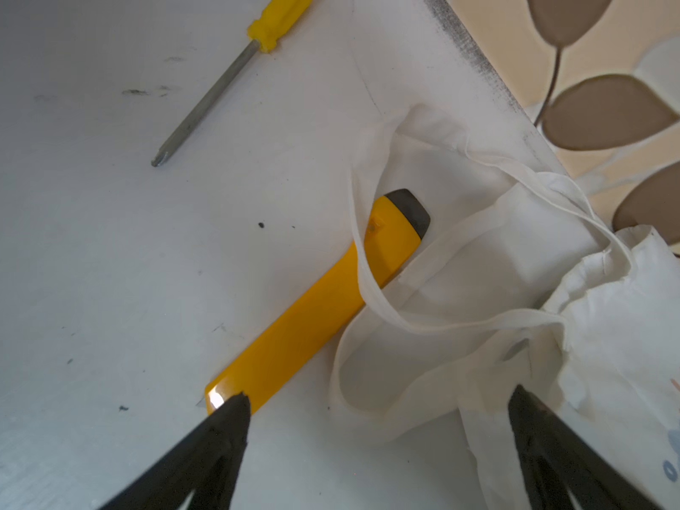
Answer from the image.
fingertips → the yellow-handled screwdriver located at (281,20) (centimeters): 22.9
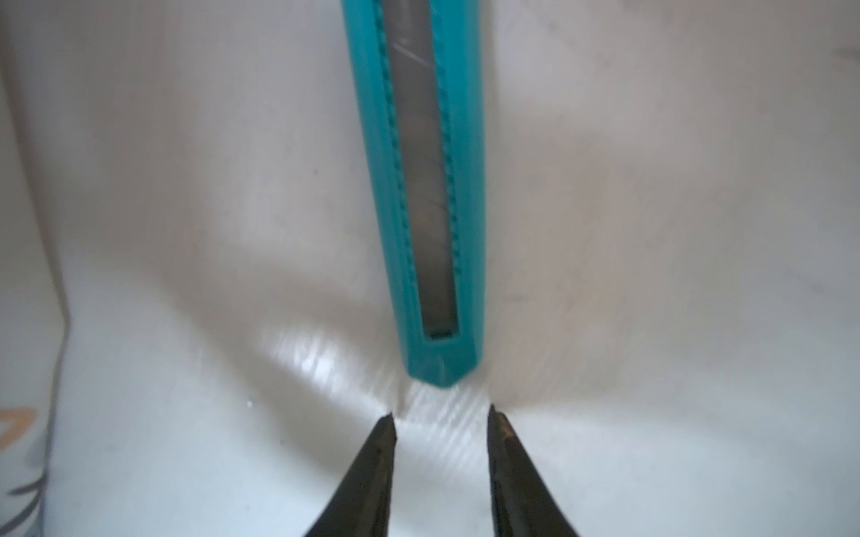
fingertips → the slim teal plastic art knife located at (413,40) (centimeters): 10.4
